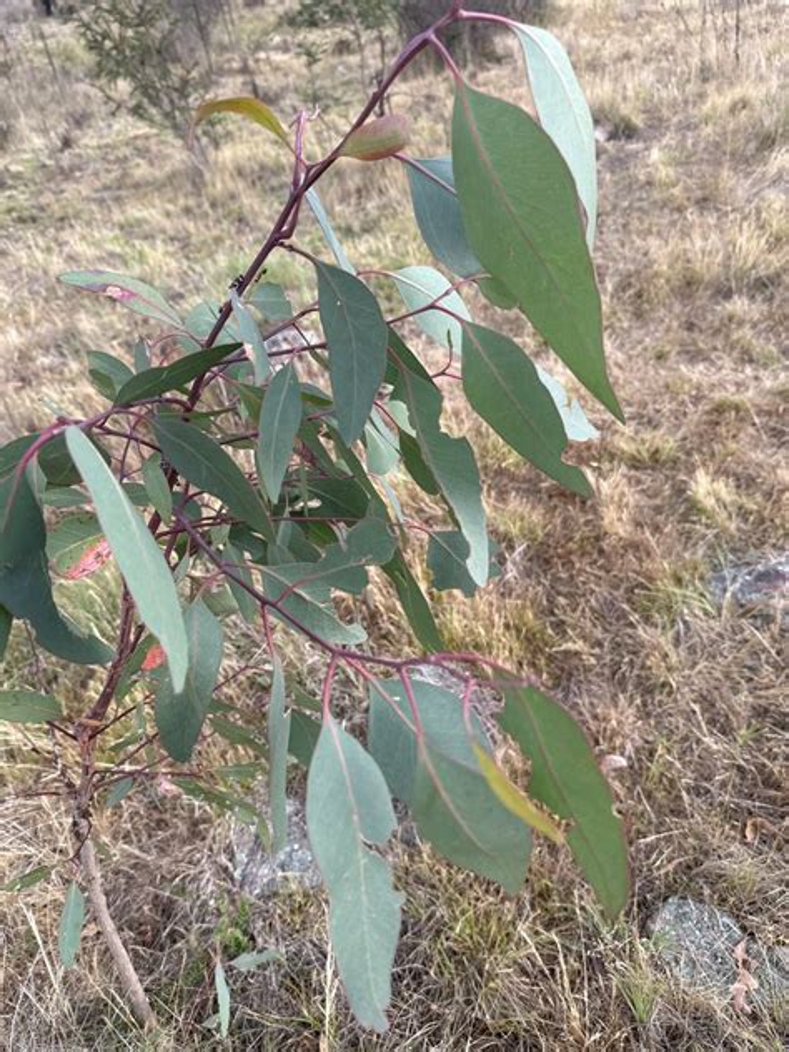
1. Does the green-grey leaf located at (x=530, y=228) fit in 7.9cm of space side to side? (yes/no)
yes
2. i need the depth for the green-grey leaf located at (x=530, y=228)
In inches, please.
16.4in
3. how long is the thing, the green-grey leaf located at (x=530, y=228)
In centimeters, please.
13.0cm
